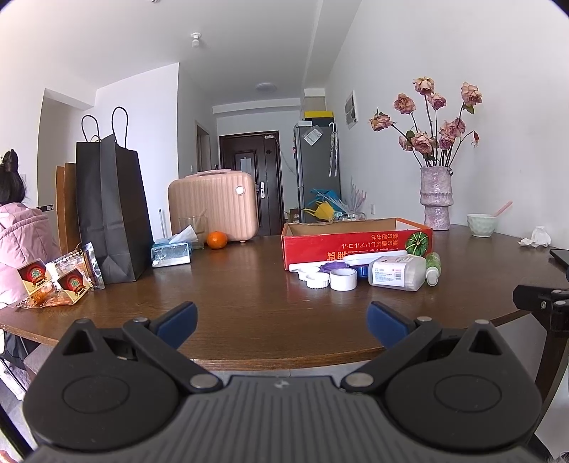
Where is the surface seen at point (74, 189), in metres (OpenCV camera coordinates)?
(-0.458, -0.107, 0.445)

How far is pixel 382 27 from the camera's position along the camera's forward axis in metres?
1.31

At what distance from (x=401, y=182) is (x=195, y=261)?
1.43 metres

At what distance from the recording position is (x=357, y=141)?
7.945 ft

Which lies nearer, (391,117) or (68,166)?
(68,166)

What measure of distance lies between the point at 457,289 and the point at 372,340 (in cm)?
20.2

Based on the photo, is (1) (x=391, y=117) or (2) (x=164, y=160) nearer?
(1) (x=391, y=117)

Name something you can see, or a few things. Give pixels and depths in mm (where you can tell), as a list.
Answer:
- brown table (249, 306): 369 mm
- clear cotton-swab box (397, 272)
- red open cardboard box (356, 245): 509 mm
- green spray bottle (433, 268): 378 mm
- black paper bag (110, 210): 470 mm

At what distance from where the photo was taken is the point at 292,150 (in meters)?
4.83

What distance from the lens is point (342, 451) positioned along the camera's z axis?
1.43 inches

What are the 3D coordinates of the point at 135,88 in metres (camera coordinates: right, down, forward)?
(-1.866, -1.893, 2.594)

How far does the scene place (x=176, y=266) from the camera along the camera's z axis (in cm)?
61.0

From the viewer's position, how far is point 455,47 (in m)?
0.72

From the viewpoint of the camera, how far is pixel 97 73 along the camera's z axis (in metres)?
2.22

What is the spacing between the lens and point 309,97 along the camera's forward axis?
366.8 cm

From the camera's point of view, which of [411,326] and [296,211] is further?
[296,211]

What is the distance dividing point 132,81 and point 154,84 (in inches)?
14.63

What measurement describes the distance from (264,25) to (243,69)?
3.498ft
